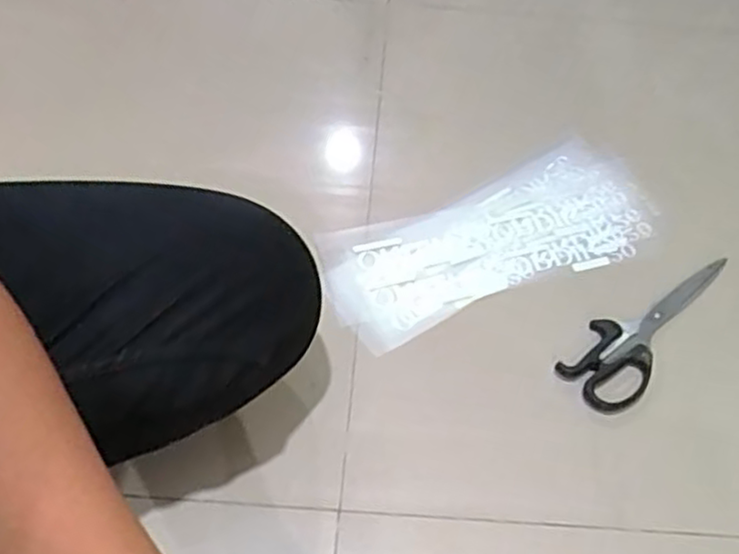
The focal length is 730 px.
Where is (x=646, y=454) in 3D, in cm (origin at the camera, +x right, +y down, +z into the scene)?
(20.4, 13.1, 52.9)

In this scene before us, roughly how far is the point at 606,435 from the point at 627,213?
0.741ft

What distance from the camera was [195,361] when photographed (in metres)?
0.41

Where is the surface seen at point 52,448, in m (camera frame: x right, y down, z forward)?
(-0.140, 0.076, 0.330)

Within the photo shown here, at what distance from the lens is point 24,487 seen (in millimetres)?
320

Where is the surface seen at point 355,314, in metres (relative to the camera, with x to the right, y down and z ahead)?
(-0.011, 0.031, 0.596)

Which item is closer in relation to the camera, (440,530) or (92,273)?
(92,273)

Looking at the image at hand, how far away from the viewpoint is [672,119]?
1056mm

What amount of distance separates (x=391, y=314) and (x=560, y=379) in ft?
0.47

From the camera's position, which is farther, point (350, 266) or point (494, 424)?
point (350, 266)

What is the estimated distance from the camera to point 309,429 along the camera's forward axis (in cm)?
55.1

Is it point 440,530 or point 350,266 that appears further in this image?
point 350,266

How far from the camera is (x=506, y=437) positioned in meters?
0.54

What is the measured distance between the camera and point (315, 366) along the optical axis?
557 millimetres

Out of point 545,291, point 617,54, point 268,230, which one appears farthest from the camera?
point 617,54

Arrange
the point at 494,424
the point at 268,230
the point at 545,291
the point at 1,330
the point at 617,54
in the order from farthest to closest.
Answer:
1. the point at 617,54
2. the point at 545,291
3. the point at 494,424
4. the point at 268,230
5. the point at 1,330

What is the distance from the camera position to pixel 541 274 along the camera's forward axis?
63.0 cm

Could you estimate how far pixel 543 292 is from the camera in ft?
2.01

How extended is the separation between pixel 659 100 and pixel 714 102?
0.246 ft

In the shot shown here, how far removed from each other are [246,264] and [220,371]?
6.9cm

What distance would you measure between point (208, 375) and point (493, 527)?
0.23m

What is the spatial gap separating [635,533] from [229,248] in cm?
33.9

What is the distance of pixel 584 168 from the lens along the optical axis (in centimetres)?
70.1
